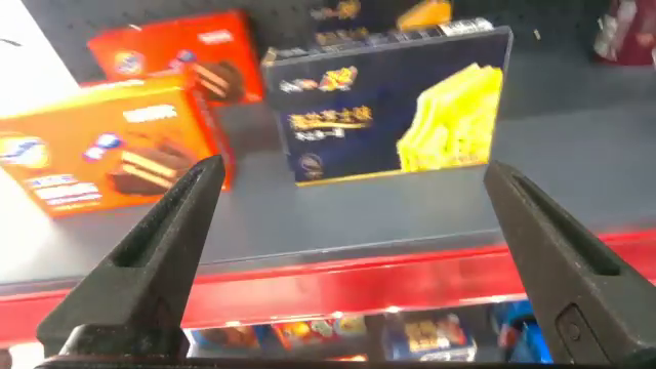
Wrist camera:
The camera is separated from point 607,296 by 0.072 m.
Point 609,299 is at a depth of 0.071 m.
